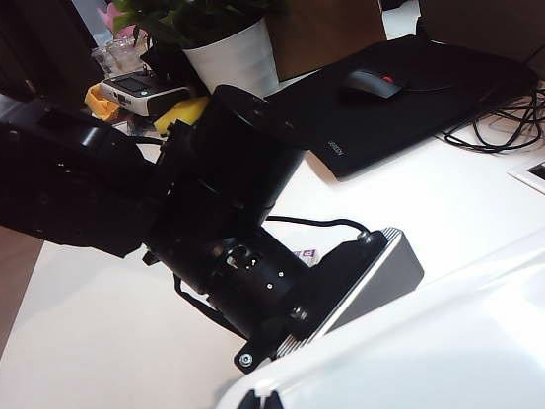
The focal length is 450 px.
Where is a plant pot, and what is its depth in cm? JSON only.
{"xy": [239, 61], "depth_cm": 79.2}
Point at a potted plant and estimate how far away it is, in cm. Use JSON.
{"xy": [223, 36], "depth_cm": 77.9}
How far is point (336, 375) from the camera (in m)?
0.13
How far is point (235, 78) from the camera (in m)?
0.81
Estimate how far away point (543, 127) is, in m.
0.49
